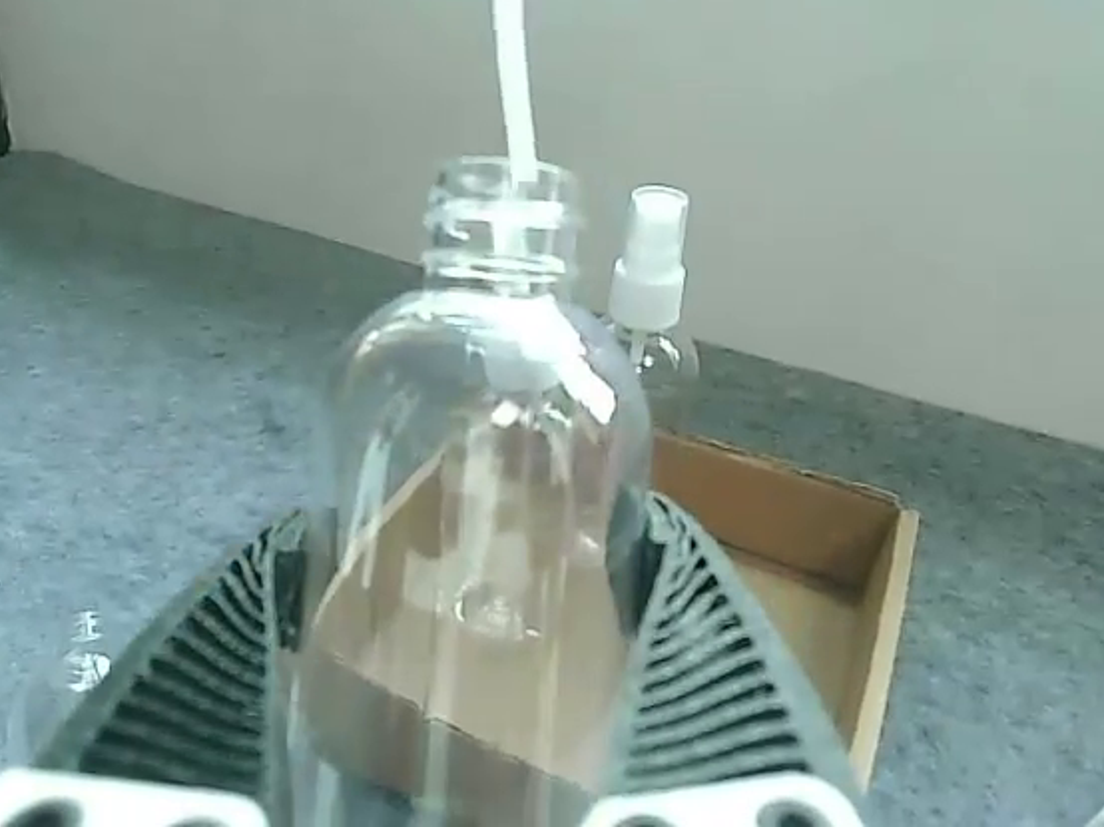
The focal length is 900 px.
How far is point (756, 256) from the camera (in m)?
0.471
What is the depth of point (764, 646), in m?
0.107
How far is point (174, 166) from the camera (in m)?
0.651
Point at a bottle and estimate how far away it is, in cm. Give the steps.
Pixel: (489, 439)
Edge pixels: (335, 482), (643, 525)
Apparent span = sqrt((643 - 335)^2 + (525 - 482)^2) = 311 px
Real span: about 4.5 cm
Distance from the camera = focal length * real span / apparent span = 900 * 4.5 / 311 = 13.0 cm
